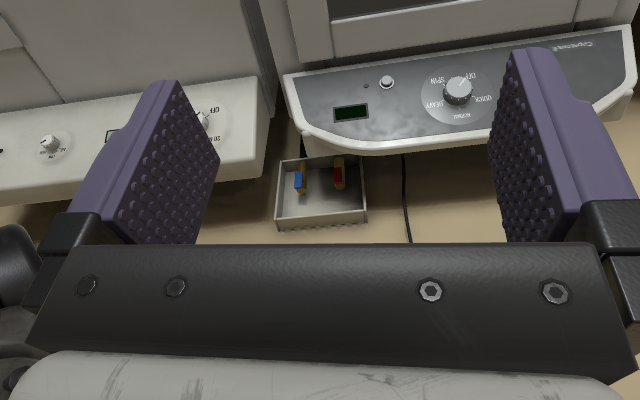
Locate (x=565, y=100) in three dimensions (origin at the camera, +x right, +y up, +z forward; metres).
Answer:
(0.055, 0.022, 0.090)

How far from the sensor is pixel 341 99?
2.556 feet

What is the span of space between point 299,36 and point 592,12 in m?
0.531

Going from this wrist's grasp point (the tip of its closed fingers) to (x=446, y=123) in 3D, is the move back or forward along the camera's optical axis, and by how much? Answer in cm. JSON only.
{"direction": "forward", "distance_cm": 60.1}

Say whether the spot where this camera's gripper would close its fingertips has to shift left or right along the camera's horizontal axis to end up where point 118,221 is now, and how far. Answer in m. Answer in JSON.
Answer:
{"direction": "left", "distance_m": 0.054}

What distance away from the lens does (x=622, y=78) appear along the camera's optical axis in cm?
70.6

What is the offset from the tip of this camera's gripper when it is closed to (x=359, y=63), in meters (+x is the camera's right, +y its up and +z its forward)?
(0.075, 0.252, 0.688)

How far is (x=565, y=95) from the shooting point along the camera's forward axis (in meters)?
0.091

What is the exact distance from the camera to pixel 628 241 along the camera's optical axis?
0.220 feet

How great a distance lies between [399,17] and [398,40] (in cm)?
4.3

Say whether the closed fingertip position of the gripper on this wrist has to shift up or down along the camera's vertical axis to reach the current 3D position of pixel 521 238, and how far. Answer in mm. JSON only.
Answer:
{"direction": "down", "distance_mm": 37}

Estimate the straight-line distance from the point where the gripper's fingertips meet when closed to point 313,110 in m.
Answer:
0.669

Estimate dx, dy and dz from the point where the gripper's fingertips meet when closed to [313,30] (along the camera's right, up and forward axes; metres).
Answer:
(-0.018, 0.289, 0.615)

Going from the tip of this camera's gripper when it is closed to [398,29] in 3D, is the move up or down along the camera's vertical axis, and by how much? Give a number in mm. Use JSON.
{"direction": "up", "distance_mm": 290}

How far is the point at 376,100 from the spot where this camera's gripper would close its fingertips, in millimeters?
667

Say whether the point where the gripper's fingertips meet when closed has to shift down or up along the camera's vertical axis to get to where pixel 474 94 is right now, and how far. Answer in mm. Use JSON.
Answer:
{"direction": "up", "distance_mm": 168}

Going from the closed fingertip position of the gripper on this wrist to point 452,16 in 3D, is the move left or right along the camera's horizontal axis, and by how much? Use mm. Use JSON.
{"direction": "right", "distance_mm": 234}

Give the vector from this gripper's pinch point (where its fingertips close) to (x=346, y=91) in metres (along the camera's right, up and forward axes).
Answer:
(0.046, 0.186, 0.655)

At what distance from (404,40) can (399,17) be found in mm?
46

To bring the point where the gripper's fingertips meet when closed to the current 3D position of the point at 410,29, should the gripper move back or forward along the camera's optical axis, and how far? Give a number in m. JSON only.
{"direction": "forward", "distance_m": 0.613}
